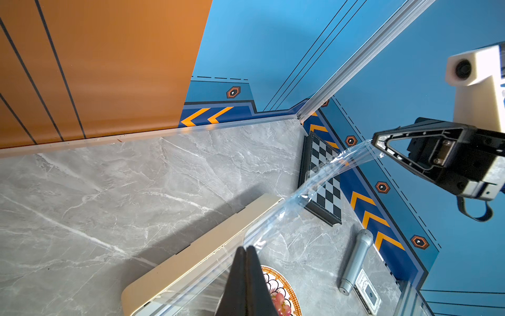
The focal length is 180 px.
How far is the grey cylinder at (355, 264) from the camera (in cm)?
57.7
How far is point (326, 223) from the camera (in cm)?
58.7
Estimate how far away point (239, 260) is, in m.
0.081
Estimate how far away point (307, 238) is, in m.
0.522
